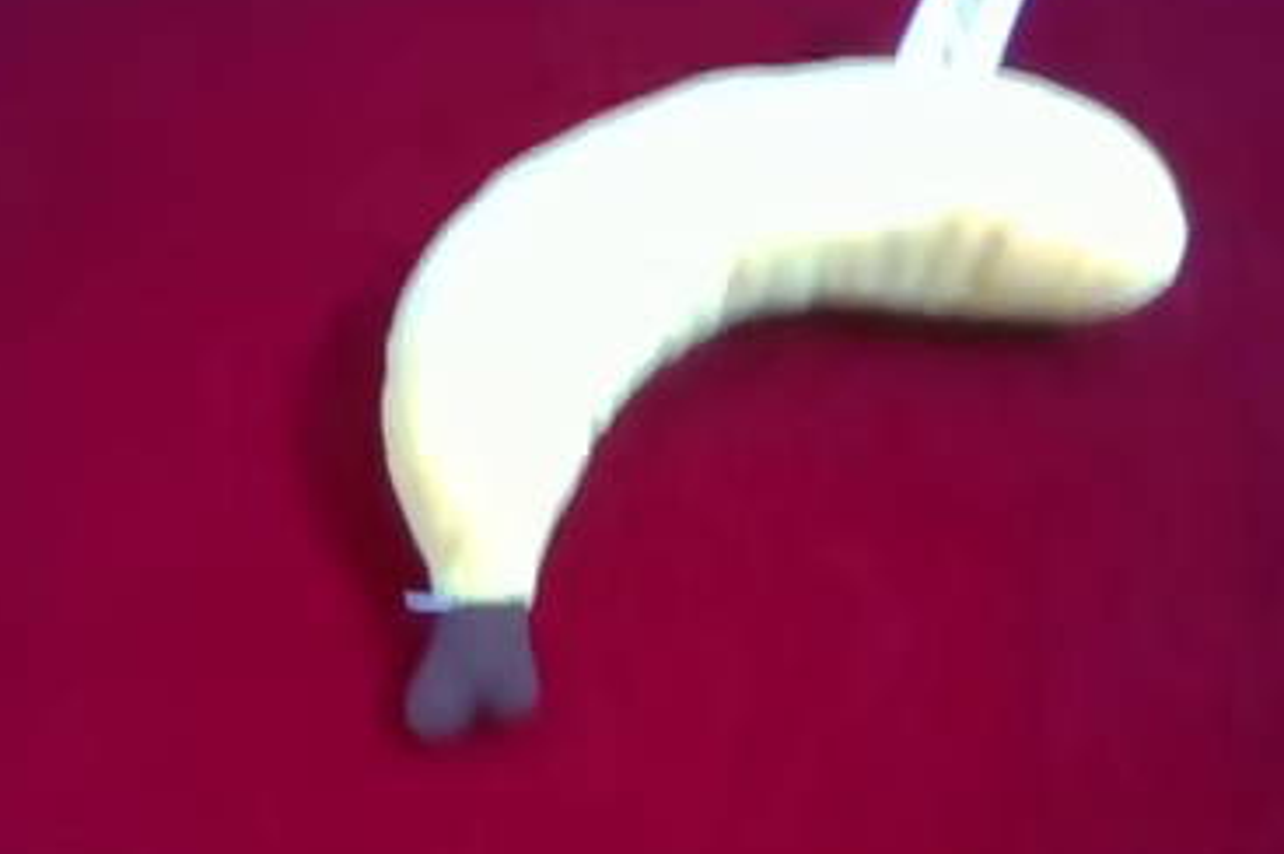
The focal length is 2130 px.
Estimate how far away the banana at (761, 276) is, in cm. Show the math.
Real span ≈ 15.6 cm
Opposite edges: (404, 513), (1052, 85)
Span in pixels = √((1052 - 404)² + (513 - 85)²) = 777 px
Distance = focal length · real span / span in pixels = 2130 · 15.6 / 777 = 42.8 cm
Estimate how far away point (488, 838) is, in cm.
41.7
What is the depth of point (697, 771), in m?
0.420
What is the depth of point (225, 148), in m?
0.473
